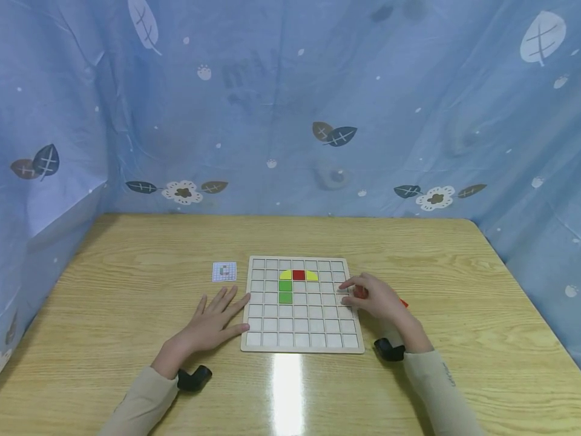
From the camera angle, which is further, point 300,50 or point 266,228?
point 266,228

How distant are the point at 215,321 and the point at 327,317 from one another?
212mm

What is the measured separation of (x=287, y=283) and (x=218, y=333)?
0.181 meters

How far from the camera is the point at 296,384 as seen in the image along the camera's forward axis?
46.6cm

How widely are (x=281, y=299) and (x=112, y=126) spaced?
0.507m

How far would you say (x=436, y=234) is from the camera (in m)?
0.740

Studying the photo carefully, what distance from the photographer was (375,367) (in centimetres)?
49.6

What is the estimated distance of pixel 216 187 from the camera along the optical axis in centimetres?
65.2

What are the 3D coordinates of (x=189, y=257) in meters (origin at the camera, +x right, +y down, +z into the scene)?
(-0.231, 0.100, 0.635)

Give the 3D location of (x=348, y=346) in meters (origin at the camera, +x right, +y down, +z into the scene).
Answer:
(0.105, 0.260, 0.519)

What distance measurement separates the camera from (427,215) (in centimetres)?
77.1

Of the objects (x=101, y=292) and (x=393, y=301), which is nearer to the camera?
(x=393, y=301)

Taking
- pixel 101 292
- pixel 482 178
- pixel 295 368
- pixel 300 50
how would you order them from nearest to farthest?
pixel 300 50 < pixel 295 368 < pixel 101 292 < pixel 482 178

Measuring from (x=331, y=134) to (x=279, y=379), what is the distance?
50.0 cm

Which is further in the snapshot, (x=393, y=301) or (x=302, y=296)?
(x=302, y=296)

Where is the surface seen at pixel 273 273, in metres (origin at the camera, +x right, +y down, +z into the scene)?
(-0.038, 0.133, 0.614)

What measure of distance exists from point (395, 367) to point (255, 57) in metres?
0.613

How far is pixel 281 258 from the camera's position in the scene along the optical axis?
2.119ft

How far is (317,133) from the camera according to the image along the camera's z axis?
1.829 ft

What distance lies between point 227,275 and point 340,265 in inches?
9.99

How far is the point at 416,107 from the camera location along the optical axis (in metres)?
0.520

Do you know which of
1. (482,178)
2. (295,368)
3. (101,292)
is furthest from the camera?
(482,178)

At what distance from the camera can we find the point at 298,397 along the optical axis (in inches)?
17.94
